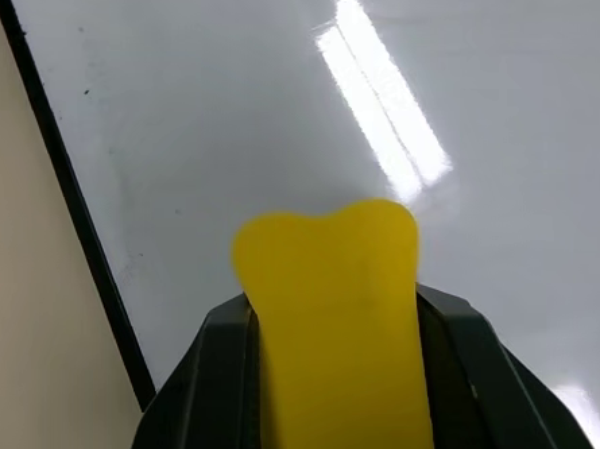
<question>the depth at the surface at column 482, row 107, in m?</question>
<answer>Around 0.129 m.</answer>
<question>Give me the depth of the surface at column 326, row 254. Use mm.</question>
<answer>Close to 86 mm.</answer>
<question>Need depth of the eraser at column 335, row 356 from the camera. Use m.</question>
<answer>It's 0.078 m away.</answer>
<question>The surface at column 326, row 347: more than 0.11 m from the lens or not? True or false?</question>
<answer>false</answer>
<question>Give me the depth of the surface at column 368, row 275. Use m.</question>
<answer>0.084 m.</answer>
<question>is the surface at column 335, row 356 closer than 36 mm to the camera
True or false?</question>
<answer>false</answer>
